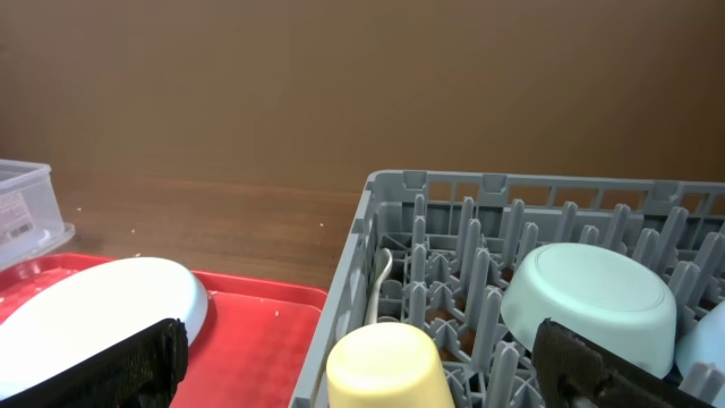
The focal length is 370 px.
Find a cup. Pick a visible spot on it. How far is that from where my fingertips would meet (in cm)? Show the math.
Where the fingertips would meet: pixel (358, 337), depth ≈ 9.5 cm
Cup: pixel (386, 374), depth ≈ 16.8 cm
Ahead = object depth - fingertip depth = 16.8 - 9.5 = 7.3 cm
Right of the fingertips ≈ 1.3 cm
Down from the fingertips ≈ 4.4 cm
Straight-line distance = √(ahead² + right² + down²) = √(7.3² + 1.3² + 4.4²) = 8.6 cm
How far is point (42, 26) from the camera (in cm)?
65.3
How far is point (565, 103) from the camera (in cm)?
52.4
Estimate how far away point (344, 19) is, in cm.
54.2
